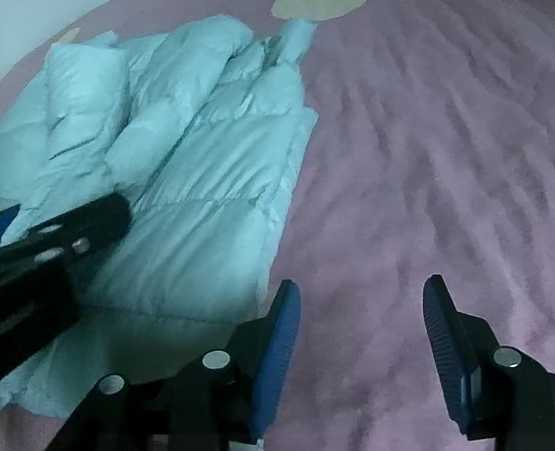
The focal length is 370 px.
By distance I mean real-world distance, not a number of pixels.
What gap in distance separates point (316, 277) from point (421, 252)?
2.18 inches

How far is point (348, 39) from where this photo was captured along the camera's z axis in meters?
0.293

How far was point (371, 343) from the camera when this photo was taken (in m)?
0.162

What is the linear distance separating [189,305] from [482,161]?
18.2 centimetres

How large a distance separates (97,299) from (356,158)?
0.183 metres

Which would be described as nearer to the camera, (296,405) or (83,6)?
(296,405)

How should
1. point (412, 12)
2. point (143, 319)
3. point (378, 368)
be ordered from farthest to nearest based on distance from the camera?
point (412, 12) → point (143, 319) → point (378, 368)

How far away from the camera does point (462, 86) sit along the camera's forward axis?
0.737ft

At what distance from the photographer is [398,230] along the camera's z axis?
0.614ft

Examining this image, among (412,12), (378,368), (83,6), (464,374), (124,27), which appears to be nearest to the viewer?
(464,374)

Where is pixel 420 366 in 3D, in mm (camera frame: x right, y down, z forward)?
(61, 65, 149)

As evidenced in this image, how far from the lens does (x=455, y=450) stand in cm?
12.4

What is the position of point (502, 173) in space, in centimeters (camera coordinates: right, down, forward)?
(12.8, -2.9, 18.1)

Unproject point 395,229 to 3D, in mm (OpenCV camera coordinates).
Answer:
(62, 3, 188)

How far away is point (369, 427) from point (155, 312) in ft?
0.397

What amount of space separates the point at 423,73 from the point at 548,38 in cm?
13.3

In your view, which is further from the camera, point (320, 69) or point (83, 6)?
point (83, 6)

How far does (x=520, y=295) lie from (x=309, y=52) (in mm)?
256

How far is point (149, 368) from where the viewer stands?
17.5 centimetres

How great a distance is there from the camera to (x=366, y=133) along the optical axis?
8.98 inches

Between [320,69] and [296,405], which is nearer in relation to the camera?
[296,405]

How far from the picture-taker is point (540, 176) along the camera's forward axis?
0.560ft

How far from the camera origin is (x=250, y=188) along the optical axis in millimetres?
207
